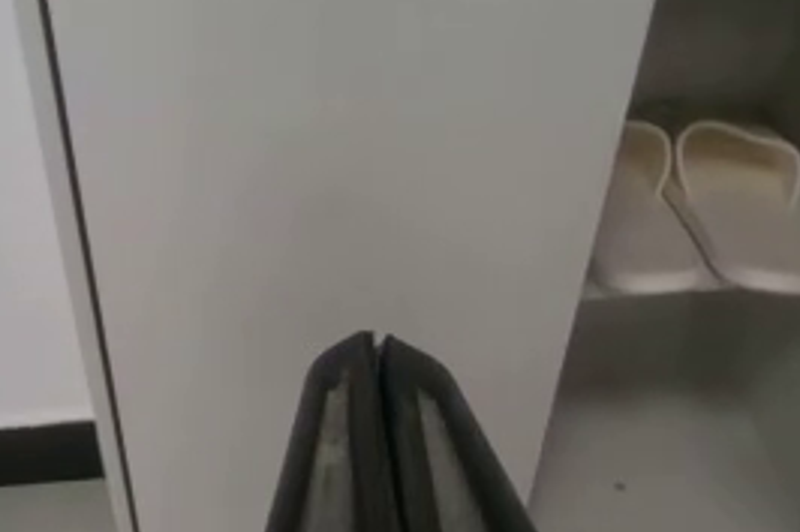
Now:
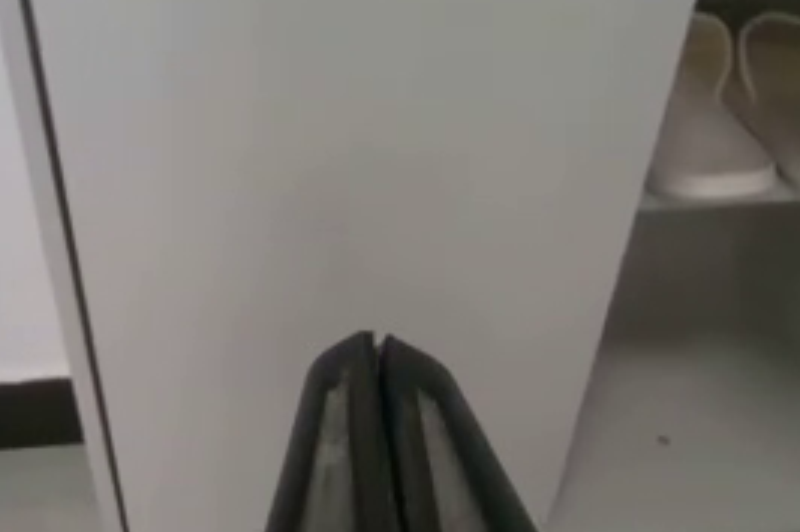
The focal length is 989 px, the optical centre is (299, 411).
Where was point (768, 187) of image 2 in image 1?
[699, 281]
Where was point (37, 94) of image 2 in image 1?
[87, 242]
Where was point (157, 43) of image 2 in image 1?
[183, 201]
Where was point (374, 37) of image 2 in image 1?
[357, 192]
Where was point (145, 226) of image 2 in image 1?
[170, 335]
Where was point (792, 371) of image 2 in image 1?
[736, 422]
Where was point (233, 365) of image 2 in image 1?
[240, 440]
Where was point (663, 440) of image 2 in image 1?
[618, 485]
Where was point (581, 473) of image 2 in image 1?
[545, 516]
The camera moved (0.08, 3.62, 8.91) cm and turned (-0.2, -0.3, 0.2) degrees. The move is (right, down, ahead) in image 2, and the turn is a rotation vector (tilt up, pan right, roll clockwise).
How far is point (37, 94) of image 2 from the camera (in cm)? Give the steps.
Match in image 1: (87, 242)
Lens distortion: small
With the camera's turn undone = (87, 242) rotated by (0.2, 0.3, -0.2) degrees = (92, 239)
Shift in y = 239 - 94 = 145 px
Pixels from centre = 239 - 411 = -172 px
Depth = (focal length * move down - pixels from centre * move ahead) / shift = (989 * 3.62 - (-172) * 8.91) / 145 = (3580.18 - (-1532.52)) / 145 = 5112.7 / 145 = 35.3 cm
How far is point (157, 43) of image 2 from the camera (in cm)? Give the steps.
Match in image 1: (183, 201)
Lens distortion: small
With the camera's turn undone = (183, 201) rotated by (0.2, 0.3, -0.2) degrees = (187, 198)
Shift in y = 198 - 43 = 155 px
Pixels from centre = 198 - 411 = -213 px
Depth = (focal length * move down - pixels from centre * move ahead) / shift = (989 * 3.62 - (-213) * 8.91) / 155 = (3580.18 - (-1897.83)) / 155 = 5478.01 / 155 = 35.3 cm
